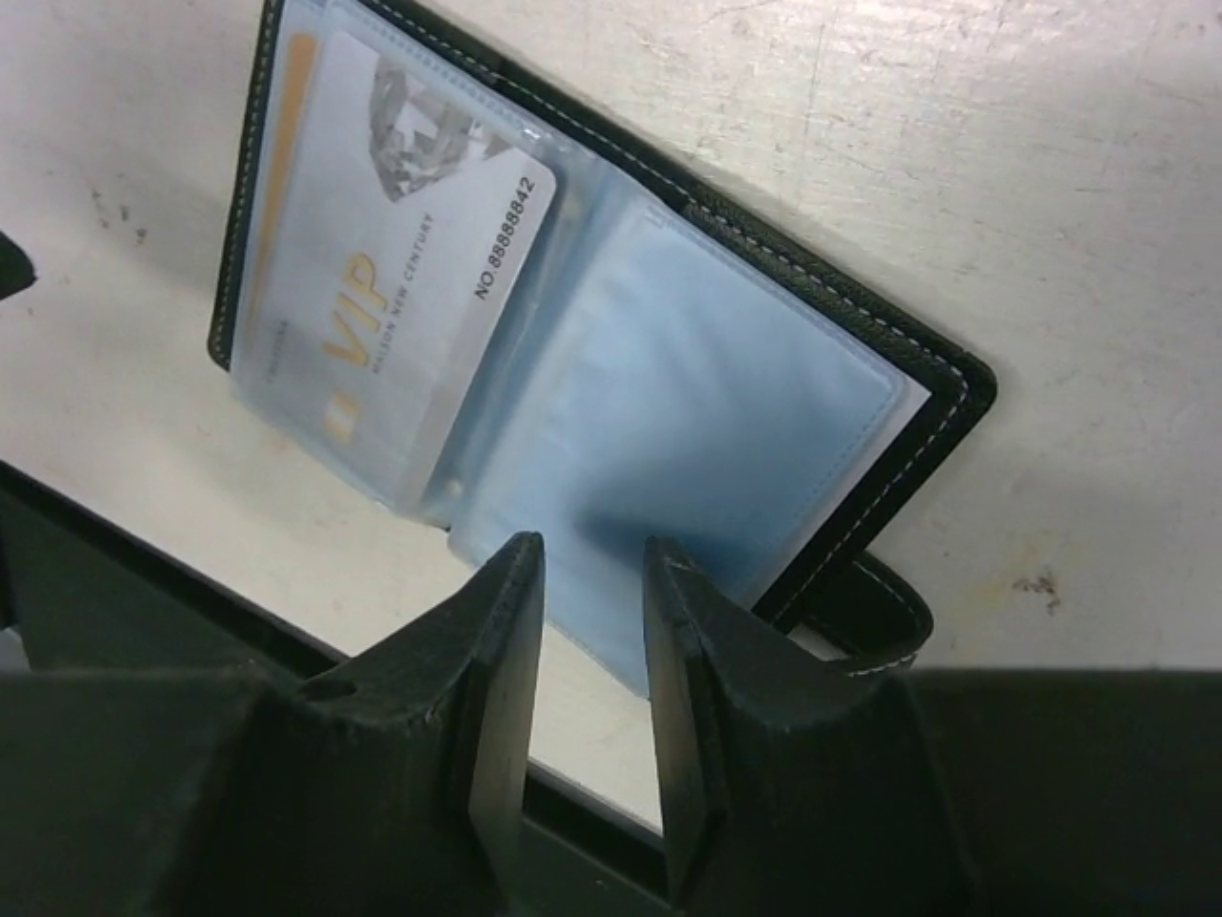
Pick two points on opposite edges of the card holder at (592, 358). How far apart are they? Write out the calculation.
Physical span ≈ 15.8 cm
Edges: (241, 156), (877, 570)
Span in the image = √((877 − 241)² + (570 − 156)²) = 759 px
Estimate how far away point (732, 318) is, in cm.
12.5
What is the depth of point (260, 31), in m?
0.16
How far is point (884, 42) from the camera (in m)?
0.11
